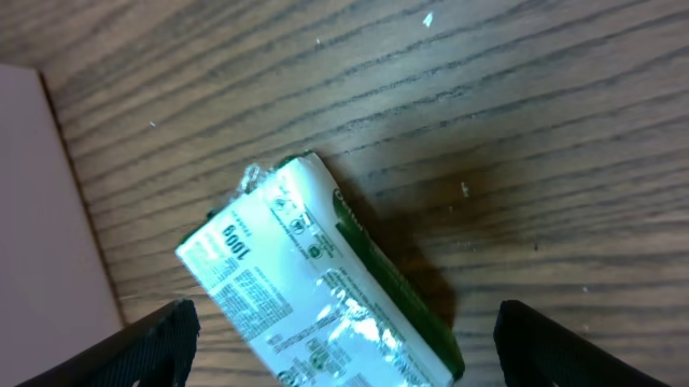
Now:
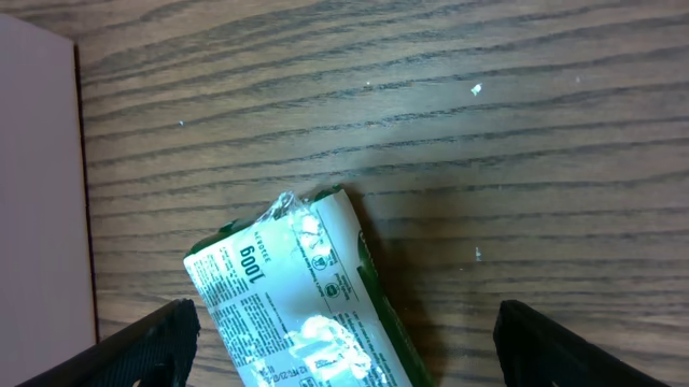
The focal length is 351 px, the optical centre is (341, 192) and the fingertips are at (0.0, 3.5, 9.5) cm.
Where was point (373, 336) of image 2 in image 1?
[365, 287]
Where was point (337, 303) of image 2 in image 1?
[323, 263]
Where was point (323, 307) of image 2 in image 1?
[310, 270]
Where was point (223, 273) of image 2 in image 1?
[213, 256]
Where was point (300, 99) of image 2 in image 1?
[257, 74]
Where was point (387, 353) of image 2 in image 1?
[382, 302]
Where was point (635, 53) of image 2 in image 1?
out of view
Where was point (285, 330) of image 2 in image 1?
[282, 298]
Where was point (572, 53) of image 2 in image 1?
out of view
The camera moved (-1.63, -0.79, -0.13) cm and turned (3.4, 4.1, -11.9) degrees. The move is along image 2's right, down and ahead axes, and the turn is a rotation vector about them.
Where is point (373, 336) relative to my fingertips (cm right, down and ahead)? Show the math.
Same point in image 1: (365, 287)
Lens distortion: small
With the camera's turn undone = (365, 287) rotated by (-3.4, -4.1, 11.9) degrees = (318, 310)
Shift in x = 318 - 373 = -55 px
Pixels from centre = 318 - 341 = -23 px
Depth = (focal length · move right - pixels from centre · move ahead) / shift = (351 · (-1.63) - (-23) · (-0.13)) / (-55) = (-572.13 - 2.99) / (-55) = -575.12 / (-55) = 10.5 cm
Right of the camera = (x - centre x) · depth / focal length = (373 - 341) · 10.5 / 351 = 1.0 cm
Down from the camera = (y - centre y) · depth / focal length = (336 - 192) · 10.5 / 351 = 4.3 cm
Offset = (right, down, depth) - fingertips = (1.0, 4.3, 10.5) - (0.0, 3.5, 9.5) = (1.0, 0.8, 1.0) cm
Between the fingers? maybe
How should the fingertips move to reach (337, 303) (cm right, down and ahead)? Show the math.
Same point in image 1: (323, 263)
Lens distortion: small
With the camera's turn undone = (323, 263) rotated by (-3.4, -4.1, 11.9) degrees = (281, 277)
Shift in x = 281 - 337 = -56 px
Pixels from centre = 281 - 341 = -60 px
Depth = (focal length · move right - pixels from centre · move ahead) / shift = (351 · (-1.63) - (-60) · (-0.13)) / (-56) = (-572.13 - 7.8) / (-56) = -579.93 / (-56) = 10.4 cm
Right of the camera = (x - centre x) · depth / focal length = (337 - 341) · 10.4 / 351 = -0.1 cm
Down from the camera = (y - centre y) · depth / focal length = (303 - 192) · 10.4 / 351 = 3.3 cm
Offset = (right, down, depth) - fingertips = (-0.1, 3.3, 10.4) - (0.0, 3.5, 9.5) = (-0.1, -0.2, 0.9) cm
Between the fingers? maybe
